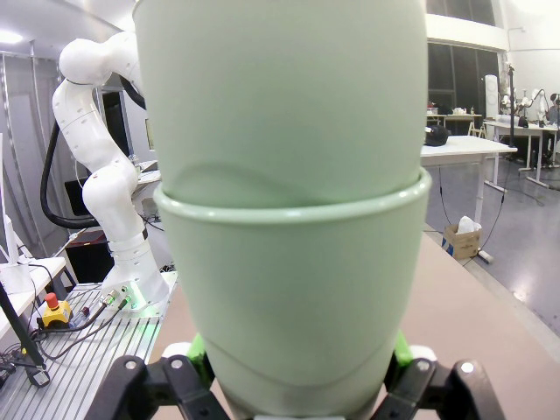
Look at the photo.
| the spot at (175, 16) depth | 0.05 m |
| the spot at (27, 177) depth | 2.94 m |
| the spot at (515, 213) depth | 2.86 m |
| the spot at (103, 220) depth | 0.69 m |
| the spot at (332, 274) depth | 0.07 m |
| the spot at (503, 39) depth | 4.73 m |
